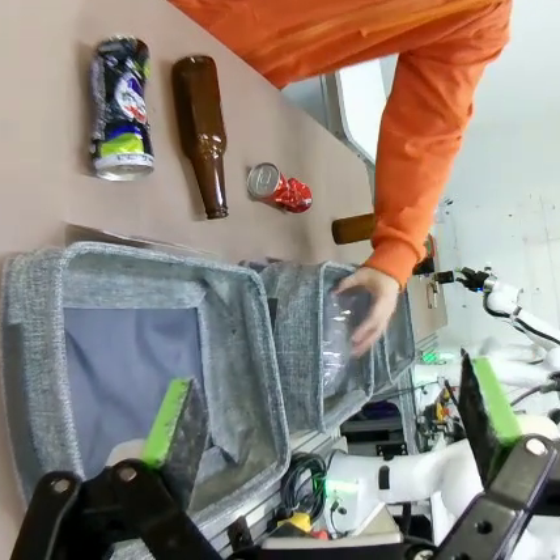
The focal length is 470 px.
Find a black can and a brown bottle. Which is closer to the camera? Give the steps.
Black can: pixel (122, 151), depth ≈ 38.8 cm
Brown bottle: pixel (195, 81), depth ≈ 51.0 cm
Comparison: 38.8 < 51.0
Answer: black can
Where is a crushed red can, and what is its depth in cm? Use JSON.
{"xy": [279, 190], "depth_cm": 67.4}
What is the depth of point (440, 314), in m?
2.862
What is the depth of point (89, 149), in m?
0.397
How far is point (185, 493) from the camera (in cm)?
10.7
